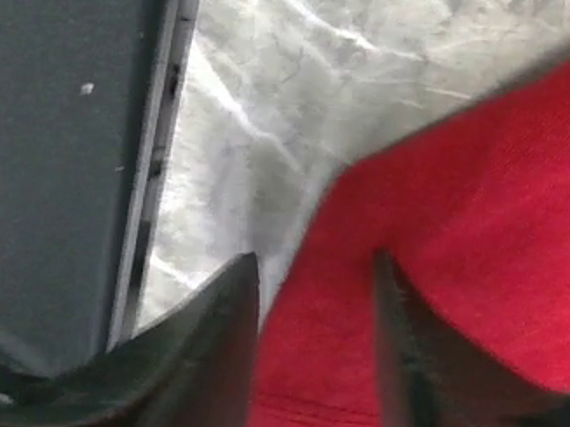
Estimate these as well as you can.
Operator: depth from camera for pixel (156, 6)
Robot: Measured from the camera, pixel (156, 6) is 0.122m away.
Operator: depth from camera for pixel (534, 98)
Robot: Measured from the camera, pixel (534, 98) is 0.117m away.
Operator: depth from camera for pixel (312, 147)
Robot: Measured from the camera, pixel (312, 147) is 0.135m away.
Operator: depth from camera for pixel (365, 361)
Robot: Measured from the camera, pixel (365, 361) is 0.165m away.
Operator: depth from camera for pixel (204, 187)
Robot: Measured from the camera, pixel (204, 187) is 0.145m away.
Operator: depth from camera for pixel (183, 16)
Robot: Measured from the camera, pixel (183, 16) is 0.122m away.
